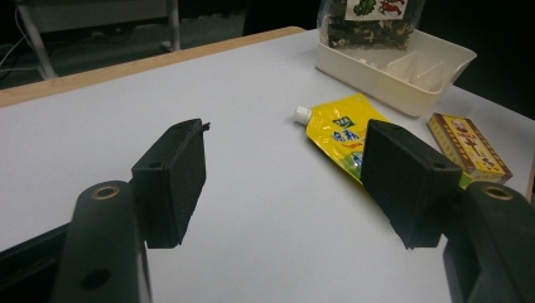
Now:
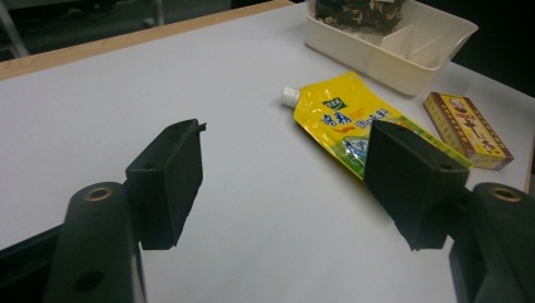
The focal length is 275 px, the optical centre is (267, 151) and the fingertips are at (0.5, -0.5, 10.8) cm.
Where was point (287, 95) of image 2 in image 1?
[299, 113]
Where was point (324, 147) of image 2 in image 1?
[334, 160]
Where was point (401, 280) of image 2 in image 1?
[403, 284]
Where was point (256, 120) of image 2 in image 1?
[271, 135]
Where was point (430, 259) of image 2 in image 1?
[431, 266]
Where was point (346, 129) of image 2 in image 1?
[354, 145]
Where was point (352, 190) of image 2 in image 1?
[360, 199]
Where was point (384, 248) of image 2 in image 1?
[387, 253]
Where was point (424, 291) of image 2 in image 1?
[424, 294]
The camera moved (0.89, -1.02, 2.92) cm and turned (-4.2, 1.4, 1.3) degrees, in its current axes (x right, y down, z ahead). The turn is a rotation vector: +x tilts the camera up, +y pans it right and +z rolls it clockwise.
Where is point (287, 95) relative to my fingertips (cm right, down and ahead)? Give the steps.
Same point in image 1: (299, 113)
Lens distortion: small
With the camera's turn undone = (299, 113) rotated by (4.2, -1.4, -1.3) degrees = (291, 92)
Parallax in x = 291 - 287 = 4 px, too small to triangulate
Depth ≈ 33.6 cm
Right of the camera = (x - centre x) · depth / focal length = (287 - 267) · 33.6 / 275 = 2.4 cm
Down from the camera = (y - centre y) · depth / focal length = (95 - 151) · 33.6 / 275 = -6.8 cm
From the fingertips = (right, down, depth) - fingertips = (2.4, -6.8, 33.6) - (0.5, -0.5, 10.8) = (1.9, -6.3, 22.8) cm
Between the fingers? no
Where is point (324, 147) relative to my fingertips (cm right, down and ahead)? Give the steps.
Same point in image 1: (334, 160)
Lens distortion: small
With the camera's turn undone = (334, 160) rotated by (4.2, -1.4, -1.3) degrees = (327, 138)
Parallax in y = 138 - 147 = -9 px, too small to triangulate
Depth ≈ 29.3 cm
Right of the camera = (x - centre x) · depth / focal length = (324 - 267) · 29.3 / 275 = 6.1 cm
Down from the camera = (y - centre y) · depth / focal length = (147 - 151) · 29.3 / 275 = -0.4 cm
From the fingertips = (right, down, depth) - fingertips = (6.1, -0.4, 29.3) - (0.5, -0.5, 10.8) = (5.6, 0.1, 18.5) cm
Between the fingers? no
